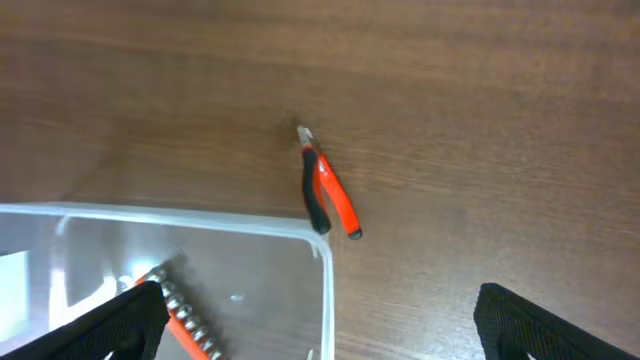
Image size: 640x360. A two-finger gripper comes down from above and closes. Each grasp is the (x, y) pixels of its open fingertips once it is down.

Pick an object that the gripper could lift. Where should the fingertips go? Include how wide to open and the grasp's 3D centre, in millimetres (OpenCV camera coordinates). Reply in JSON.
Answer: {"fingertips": [[284, 199], [360, 217]], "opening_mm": 60, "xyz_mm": [4, 23, 248]}

